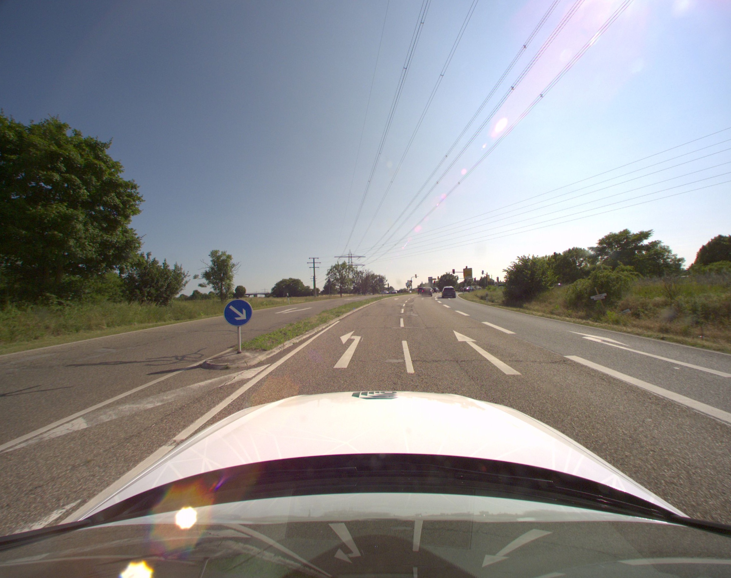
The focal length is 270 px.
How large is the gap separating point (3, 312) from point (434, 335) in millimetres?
15645

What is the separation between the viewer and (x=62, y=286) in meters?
12.3

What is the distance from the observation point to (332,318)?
1325cm

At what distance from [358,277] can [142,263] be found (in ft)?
176

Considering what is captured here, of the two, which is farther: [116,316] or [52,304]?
[116,316]

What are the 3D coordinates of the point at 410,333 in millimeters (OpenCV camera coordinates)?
(1325, 1524, 9191)

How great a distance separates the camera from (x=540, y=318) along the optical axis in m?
12.7

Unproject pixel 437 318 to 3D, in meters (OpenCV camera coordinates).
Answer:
(3.29, 1.51, 13.46)

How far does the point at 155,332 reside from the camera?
35.3 ft

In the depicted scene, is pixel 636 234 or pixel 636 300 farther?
pixel 636 234

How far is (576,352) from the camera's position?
6183mm

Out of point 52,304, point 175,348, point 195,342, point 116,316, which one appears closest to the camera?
point 175,348

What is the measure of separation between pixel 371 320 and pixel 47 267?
14.0 metres

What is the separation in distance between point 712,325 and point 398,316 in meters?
11.2

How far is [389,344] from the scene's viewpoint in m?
7.45

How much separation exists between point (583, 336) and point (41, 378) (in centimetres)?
1276

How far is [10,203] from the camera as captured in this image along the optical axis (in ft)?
34.0

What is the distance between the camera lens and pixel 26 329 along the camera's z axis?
9919mm

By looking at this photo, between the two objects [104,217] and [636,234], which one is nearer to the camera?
[104,217]

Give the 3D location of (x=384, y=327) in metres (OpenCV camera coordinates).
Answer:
(0.54, 1.55, 10.70)

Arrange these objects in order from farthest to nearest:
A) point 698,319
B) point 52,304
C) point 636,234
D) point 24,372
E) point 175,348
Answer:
point 636,234 > point 52,304 > point 698,319 > point 175,348 > point 24,372

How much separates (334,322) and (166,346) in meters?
6.45

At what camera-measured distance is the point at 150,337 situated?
9522 millimetres
